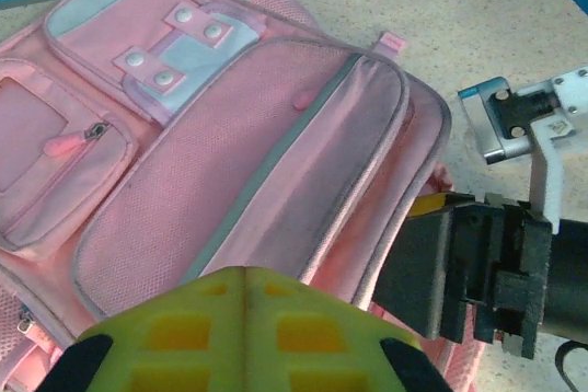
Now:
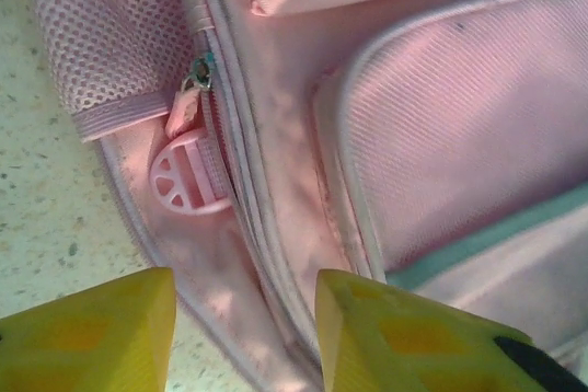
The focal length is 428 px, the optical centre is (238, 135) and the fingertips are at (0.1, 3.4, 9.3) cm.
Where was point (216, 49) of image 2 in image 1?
[23, 300]
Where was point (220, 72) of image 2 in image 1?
[33, 308]
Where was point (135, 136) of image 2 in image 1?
[28, 369]
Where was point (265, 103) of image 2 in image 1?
[61, 303]
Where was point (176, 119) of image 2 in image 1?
[41, 344]
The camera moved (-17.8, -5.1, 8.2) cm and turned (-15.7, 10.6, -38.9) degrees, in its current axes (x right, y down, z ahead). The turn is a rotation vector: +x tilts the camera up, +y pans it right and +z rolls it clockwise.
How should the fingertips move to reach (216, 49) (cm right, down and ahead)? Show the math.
Match in image 1: (23, 300)
Lens distortion: small
Corrected for the turn = (23, 300) rotated by (15.7, -10.6, 38.9) degrees = (-103, -18)
Parallax in x = -103 - 216 = -319 px
Pixels from centre = -103 - 238 = -341 px
Depth = (focal length · move right - pixels from centre · move ahead) / parallax = (428 · (-17.8) - (-341) · 8.2) / (-319) = (-7618.4 - (-2796.2)) / (-319) = -4822.2 / (-319) = 15.1 cm
Right of the camera = (x - centre x) · depth / focal length = (216 - 238) · 15.1 / 428 = -0.8 cm
Down from the camera = (y - centre y) · depth / focal length = (49 - 135) · 15.1 / 428 = -3.0 cm
Offset = (right, down, depth) - fingertips = (-0.8, -3.0, 15.1) - (0.1, 3.4, 9.3) = (-0.9, -6.4, 5.8) cm
Between the fingers? no
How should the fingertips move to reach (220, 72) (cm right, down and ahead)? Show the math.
Match in image 1: (33, 308)
Lens distortion: small
Corrected for the turn = (33, 308) rotated by (15.7, -10.6, 38.9) degrees = (-96, -3)
Parallax in x = -96 - 220 = -316 px
Pixels from centre = -96 - 238 = -334 px
Depth = (focal length · move right - pixels from centre · move ahead) / parallax = (428 · (-17.8) - (-334) · 8.2) / (-316) = (-7618.4 - (-2738.8)) / (-316) = -4879.6 / (-316) = 15.4 cm
Right of the camera = (x - centre x) · depth / focal length = (220 - 238) · 15.4 / 428 = -0.6 cm
Down from the camera = (y - centre y) · depth / focal length = (72 - 135) · 15.4 / 428 = -2.3 cm
Offset = (right, down, depth) - fingertips = (-0.6, -2.3, 15.4) - (0.1, 3.4, 9.3) = (-0.7, -5.7, 6.1) cm
Between the fingers? no
